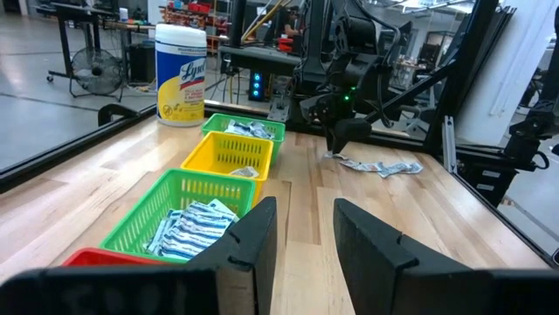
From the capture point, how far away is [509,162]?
0.743 metres

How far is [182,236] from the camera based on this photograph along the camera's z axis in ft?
0.950

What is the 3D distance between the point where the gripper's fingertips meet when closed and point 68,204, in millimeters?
386

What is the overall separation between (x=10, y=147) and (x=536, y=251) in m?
2.595

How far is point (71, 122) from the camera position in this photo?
2252 millimetres

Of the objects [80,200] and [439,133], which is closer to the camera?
[80,200]

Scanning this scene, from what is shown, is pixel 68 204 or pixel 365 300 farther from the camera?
pixel 68 204

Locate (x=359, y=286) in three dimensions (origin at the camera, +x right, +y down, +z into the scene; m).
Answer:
(0.022, 0.036, 0.079)

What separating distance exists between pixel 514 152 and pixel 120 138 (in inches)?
37.41

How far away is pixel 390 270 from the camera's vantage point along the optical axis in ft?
0.204

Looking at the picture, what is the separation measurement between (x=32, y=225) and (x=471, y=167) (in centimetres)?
91.1

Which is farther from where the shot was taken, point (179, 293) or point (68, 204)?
point (68, 204)

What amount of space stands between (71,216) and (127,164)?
5.76 inches

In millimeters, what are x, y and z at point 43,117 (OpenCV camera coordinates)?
(-1920, -343, 2248)

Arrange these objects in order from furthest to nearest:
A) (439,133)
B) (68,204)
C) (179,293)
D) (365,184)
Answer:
(439,133) → (365,184) → (68,204) → (179,293)

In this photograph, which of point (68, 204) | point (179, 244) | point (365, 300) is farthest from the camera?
point (68, 204)

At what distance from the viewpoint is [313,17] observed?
615 mm

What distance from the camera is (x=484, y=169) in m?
0.757

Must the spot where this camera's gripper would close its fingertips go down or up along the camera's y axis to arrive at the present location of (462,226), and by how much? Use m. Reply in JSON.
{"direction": "down", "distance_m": 0.086}

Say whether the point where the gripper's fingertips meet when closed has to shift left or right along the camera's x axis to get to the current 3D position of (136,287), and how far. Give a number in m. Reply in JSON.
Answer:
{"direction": "left", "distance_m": 0.029}

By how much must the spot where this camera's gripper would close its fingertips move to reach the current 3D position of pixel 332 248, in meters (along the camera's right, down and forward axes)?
(0.056, 0.096, 0.260)

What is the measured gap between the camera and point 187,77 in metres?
0.609

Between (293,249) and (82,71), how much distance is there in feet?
12.192

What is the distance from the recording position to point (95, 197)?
0.386 m

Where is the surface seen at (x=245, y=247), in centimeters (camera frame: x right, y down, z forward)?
(-0.8, 2.0, 6.6)

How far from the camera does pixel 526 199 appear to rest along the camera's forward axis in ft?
6.736

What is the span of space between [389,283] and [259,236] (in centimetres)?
3.2
